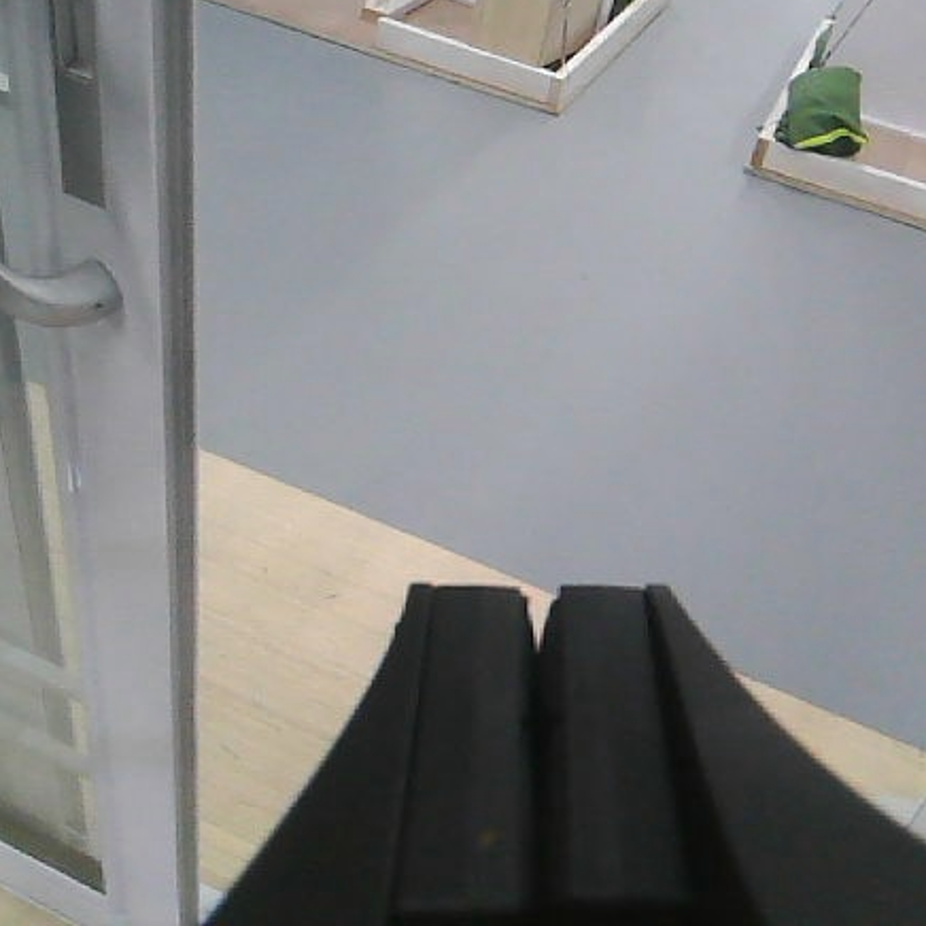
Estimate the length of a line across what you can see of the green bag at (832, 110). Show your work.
Real size ≈ 18.9 cm
Endpoints: (786, 102), (861, 116)
Apparent size = √((861 − 786)² + (116 − 102)²) = 76 px
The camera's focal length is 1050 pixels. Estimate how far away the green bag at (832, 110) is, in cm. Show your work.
Depth = focal length × real size ÷ apparent size = 1050 × 18.9 ÷ 76 = 261.1 cm
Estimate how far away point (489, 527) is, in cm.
152.6
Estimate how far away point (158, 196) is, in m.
0.50
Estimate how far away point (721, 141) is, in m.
2.79
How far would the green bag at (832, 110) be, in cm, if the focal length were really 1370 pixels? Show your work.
Depth = focal length × real size ÷ apparent size = 1370 × 18.9 ÷ 76 = 340.7 cm
